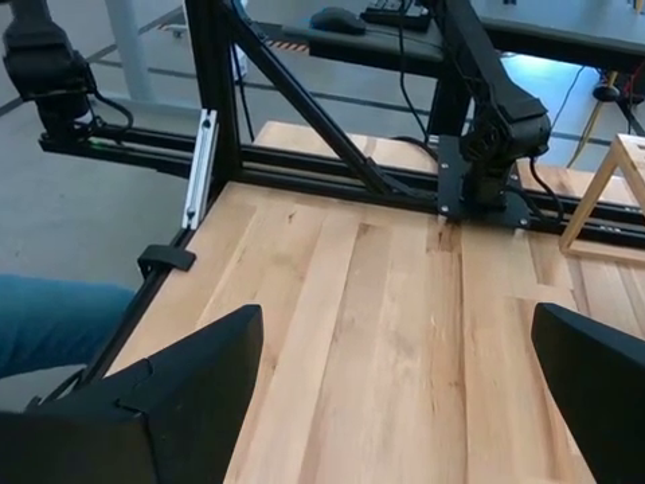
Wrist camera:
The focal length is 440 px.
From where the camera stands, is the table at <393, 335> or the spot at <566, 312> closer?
the spot at <566, 312>
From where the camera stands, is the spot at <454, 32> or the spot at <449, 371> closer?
the spot at <449, 371>
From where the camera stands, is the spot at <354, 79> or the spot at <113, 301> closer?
the spot at <113, 301>
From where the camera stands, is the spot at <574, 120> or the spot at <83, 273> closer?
the spot at <83, 273>
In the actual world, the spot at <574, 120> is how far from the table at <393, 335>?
105.8 inches
